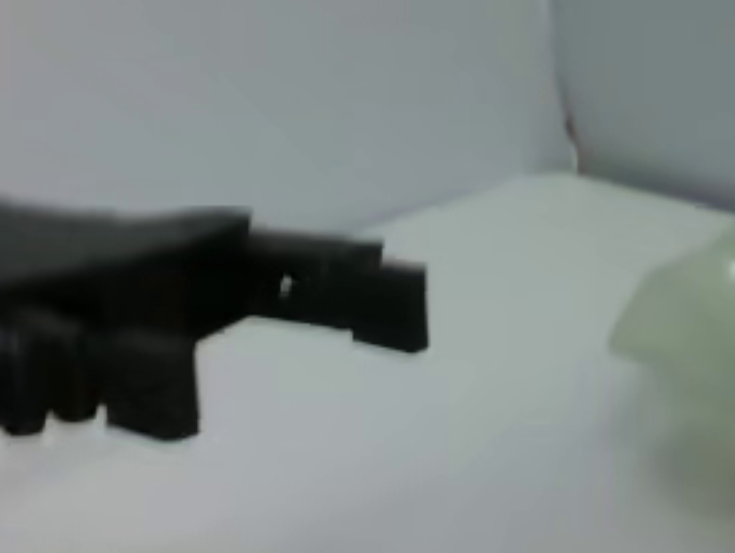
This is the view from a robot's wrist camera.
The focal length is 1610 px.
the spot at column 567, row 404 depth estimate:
642 millimeters
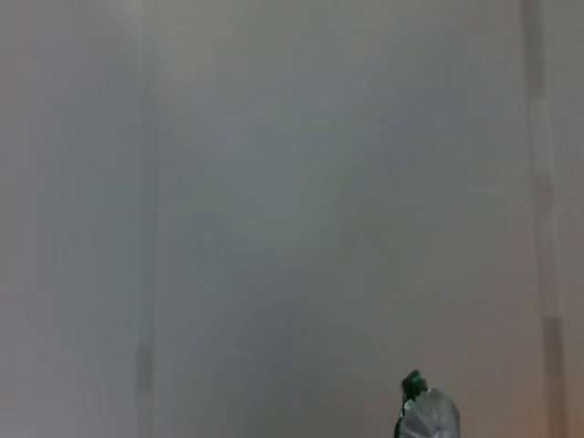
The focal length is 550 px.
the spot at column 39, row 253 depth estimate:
712 millimeters
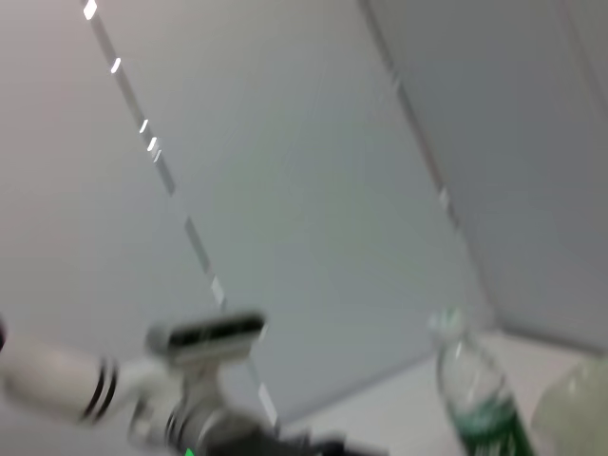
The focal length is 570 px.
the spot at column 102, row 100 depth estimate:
832 millimeters
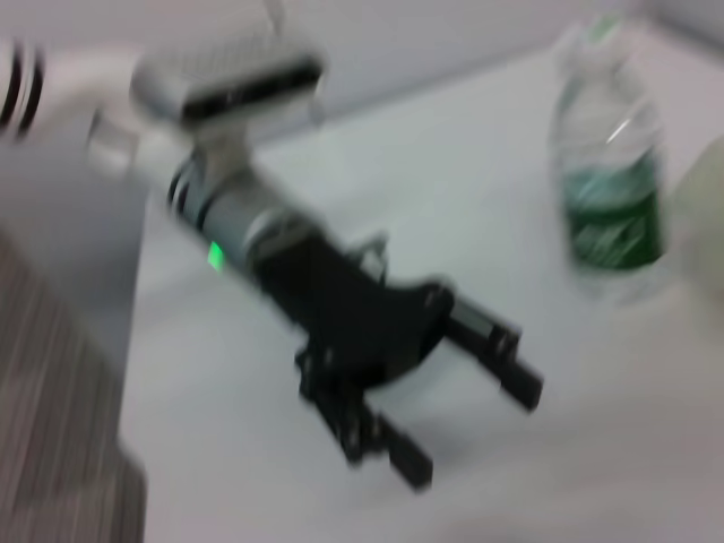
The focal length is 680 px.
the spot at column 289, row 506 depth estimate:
384 millimeters
